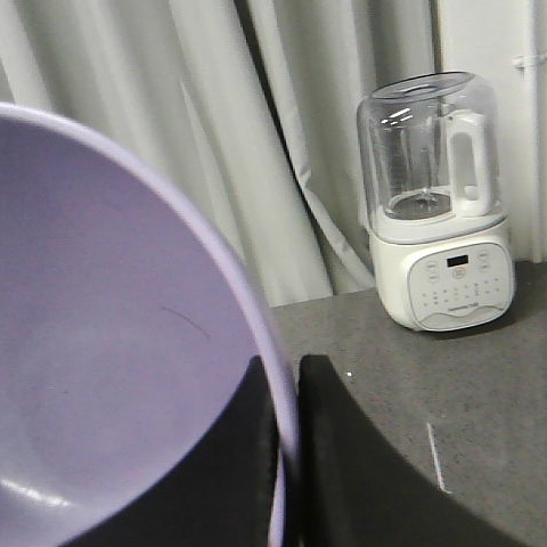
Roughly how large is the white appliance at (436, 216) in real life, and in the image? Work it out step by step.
Real span ≈ 38.5 cm
Opposite edges: (421, 76), (449, 330)
Apparent span = √((449 - 421)² + (330 - 76)²) = 256 px
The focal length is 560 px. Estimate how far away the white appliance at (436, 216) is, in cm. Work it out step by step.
Depth = focal length × real span / apparent span = 560 × 38.5 / 256 = 84.2 cm
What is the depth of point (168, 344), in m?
0.158
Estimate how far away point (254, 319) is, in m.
0.105
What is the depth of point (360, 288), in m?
1.056
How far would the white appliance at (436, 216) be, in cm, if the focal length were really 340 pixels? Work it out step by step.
Depth = focal length × real span / apparent span = 340 × 38.5 / 256 = 51.1 cm
